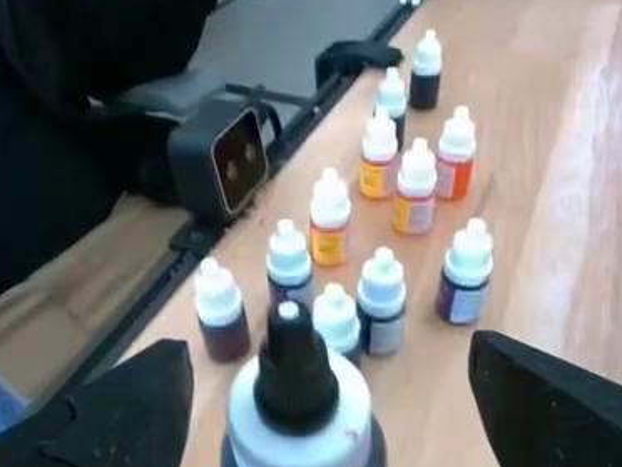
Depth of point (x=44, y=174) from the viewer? Point (x=44, y=174) sits about 52.9 centimeters away.
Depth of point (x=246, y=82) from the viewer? Point (x=246, y=82) sits about 218.2 centimeters away.
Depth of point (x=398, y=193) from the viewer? Point (x=398, y=193) sits about 26.2 centimeters away.
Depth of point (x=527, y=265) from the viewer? Point (x=527, y=265) sits about 25.4 centimeters away.
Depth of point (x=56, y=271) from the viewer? Point (x=56, y=271) sits about 51.6 centimeters away.
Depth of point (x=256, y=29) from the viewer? Point (x=256, y=29) sits about 259.0 centimeters away.
